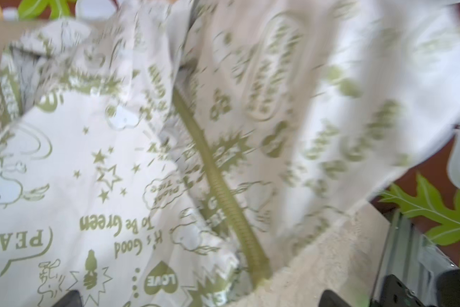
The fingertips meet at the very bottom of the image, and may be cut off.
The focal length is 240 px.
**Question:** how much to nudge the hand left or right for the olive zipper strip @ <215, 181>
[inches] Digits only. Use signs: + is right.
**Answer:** +0.6

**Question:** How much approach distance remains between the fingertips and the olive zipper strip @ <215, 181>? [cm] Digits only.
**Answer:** 12.7

